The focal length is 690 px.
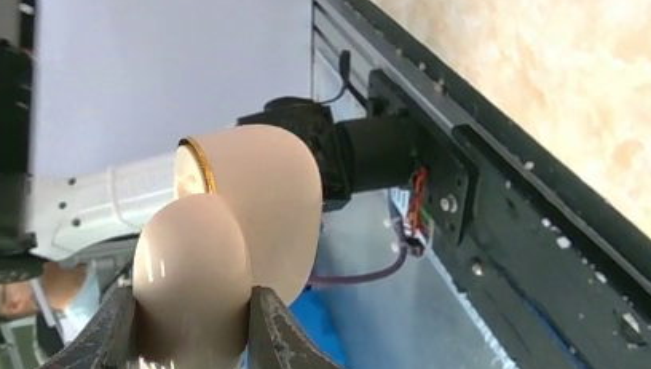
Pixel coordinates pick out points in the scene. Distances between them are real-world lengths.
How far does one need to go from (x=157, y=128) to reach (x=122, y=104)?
56mm

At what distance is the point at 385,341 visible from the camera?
766 millimetres

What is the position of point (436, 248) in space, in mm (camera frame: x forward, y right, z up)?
(592, 89, -53)

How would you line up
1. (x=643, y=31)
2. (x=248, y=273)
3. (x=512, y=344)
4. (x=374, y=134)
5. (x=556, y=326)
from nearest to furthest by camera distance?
(x=248, y=273) → (x=643, y=31) → (x=556, y=326) → (x=512, y=344) → (x=374, y=134)

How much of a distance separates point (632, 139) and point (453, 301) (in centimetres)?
25.1

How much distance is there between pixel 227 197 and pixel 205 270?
0.063ft

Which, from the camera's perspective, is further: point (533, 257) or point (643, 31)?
point (533, 257)

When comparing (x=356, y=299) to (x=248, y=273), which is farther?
(x=356, y=299)

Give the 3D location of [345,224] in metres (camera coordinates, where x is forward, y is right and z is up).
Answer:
(0.849, 0.021, -0.049)

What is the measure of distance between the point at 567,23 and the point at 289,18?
0.492 meters

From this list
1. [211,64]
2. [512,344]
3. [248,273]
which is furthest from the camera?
[211,64]

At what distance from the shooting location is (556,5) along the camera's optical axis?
40.5 cm

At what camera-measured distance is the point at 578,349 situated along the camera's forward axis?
428mm

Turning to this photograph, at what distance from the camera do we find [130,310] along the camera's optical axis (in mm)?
123

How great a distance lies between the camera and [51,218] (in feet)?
1.784

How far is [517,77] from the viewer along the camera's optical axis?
1.485 ft

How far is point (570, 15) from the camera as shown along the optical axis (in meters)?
0.395

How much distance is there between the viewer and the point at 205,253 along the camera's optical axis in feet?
0.405

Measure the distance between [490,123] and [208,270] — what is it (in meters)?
0.411

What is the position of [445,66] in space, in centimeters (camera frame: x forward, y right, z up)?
(55.8, 9.0, 9.1)

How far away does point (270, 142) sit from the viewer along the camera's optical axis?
149 mm

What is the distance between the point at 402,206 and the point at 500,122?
0.183 m

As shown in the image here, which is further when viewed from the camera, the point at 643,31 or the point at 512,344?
the point at 512,344
